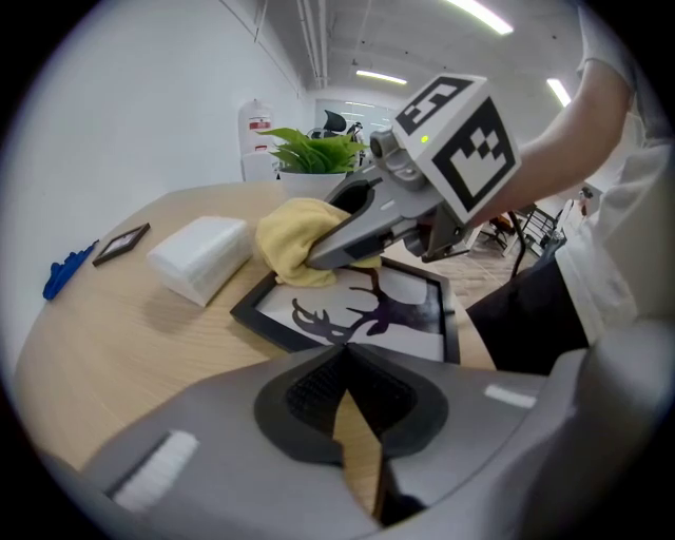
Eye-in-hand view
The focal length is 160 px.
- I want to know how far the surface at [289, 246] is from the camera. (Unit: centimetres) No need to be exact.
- 14 cm
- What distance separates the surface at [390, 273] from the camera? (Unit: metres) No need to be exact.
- 0.19 m
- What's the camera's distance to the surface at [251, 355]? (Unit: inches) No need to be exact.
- 4 in
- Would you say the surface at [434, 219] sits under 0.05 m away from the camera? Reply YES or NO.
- NO
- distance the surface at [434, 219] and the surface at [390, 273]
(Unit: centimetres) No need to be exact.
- 10 cm
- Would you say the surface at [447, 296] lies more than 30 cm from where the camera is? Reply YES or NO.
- NO
